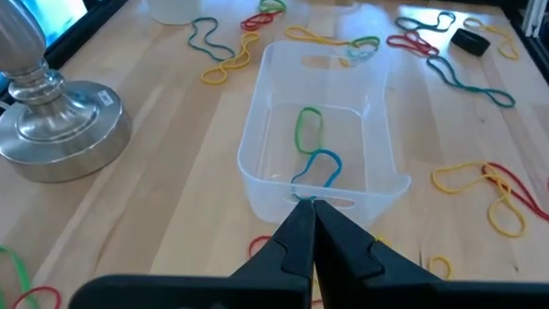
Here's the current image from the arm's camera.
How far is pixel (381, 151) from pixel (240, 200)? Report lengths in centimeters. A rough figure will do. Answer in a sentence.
The distance from pixel (381, 151) to pixel (240, 200) is 18 cm.
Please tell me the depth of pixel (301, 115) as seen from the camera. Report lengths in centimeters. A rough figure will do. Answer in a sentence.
From the lens, pixel (301, 115) is about 40 cm away.
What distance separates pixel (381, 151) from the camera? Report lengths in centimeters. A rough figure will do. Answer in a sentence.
Seen from the camera, pixel (381, 151) lies at a depth of 36 cm.
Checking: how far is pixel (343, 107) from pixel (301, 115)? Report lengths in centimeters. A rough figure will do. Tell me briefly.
Straight-line distance, pixel (343, 107) to pixel (301, 115): 6 cm.
